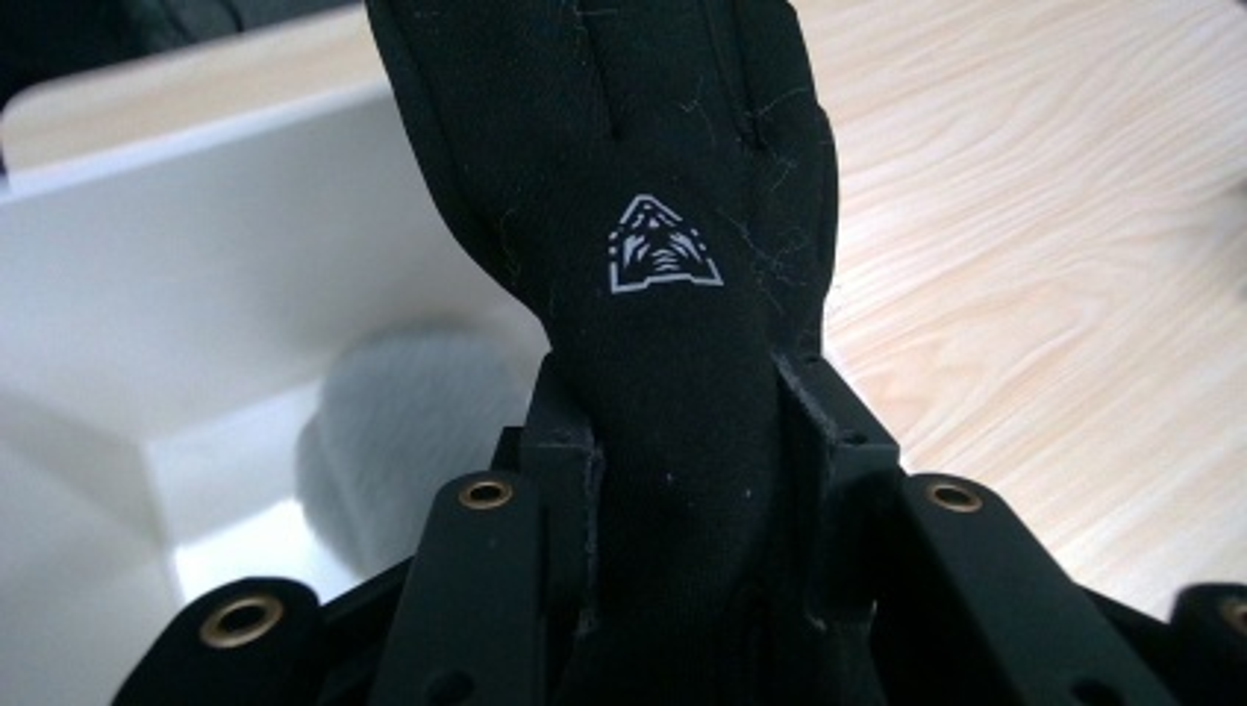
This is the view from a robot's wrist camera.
Going by the picture alone, is the small white emblem up or down from the glove? One word. -> Up.
Is the small white emblem too wide for a parallel gripper with a 1 inch stroke? -> Nope.
